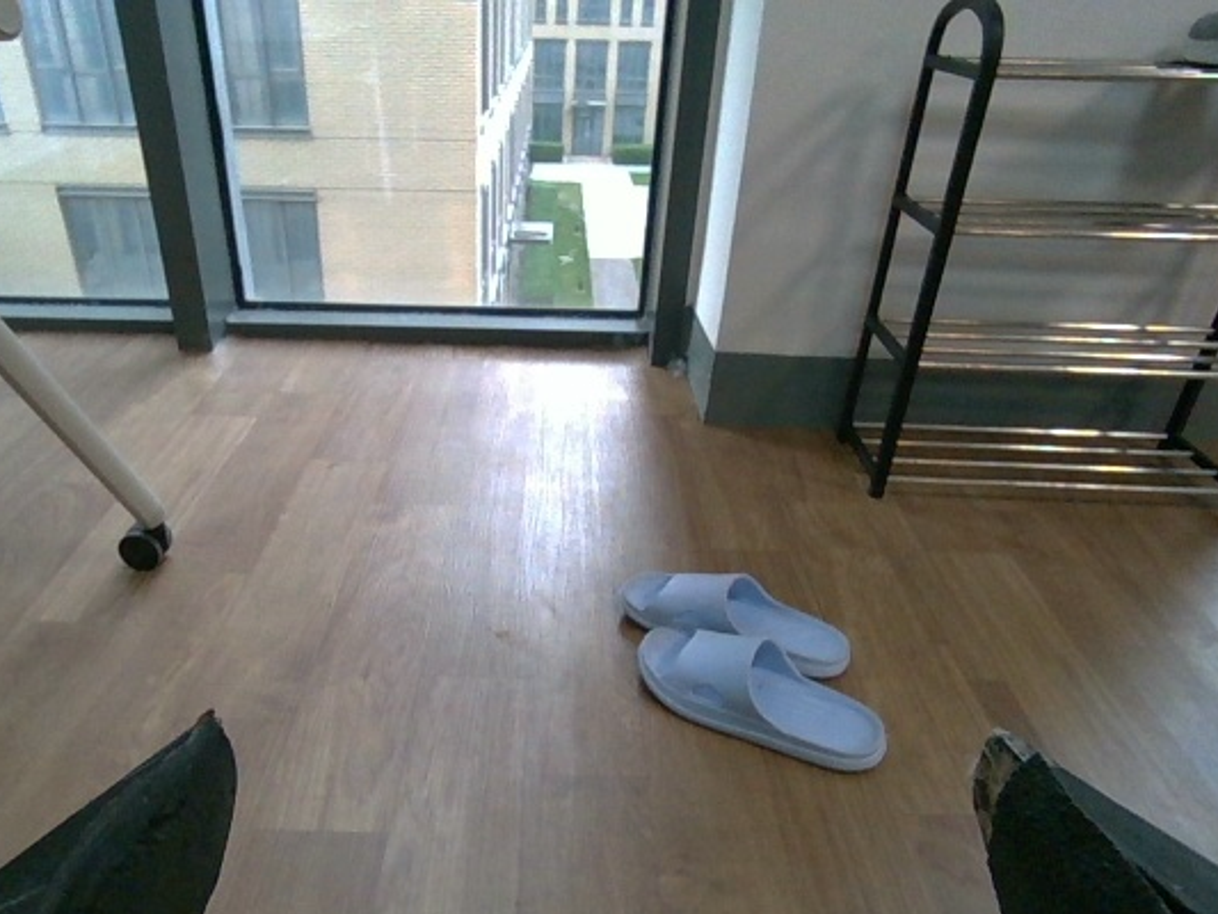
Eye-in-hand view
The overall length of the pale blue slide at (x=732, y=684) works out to 22.9 centimeters.
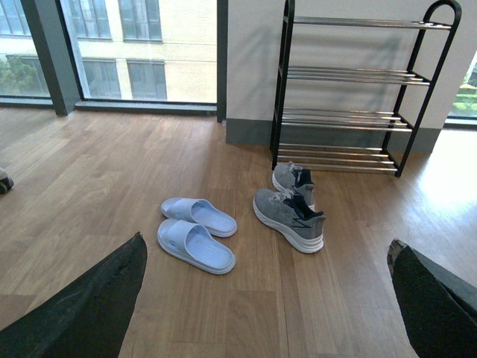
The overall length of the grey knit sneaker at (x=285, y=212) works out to 24.2 centimeters.
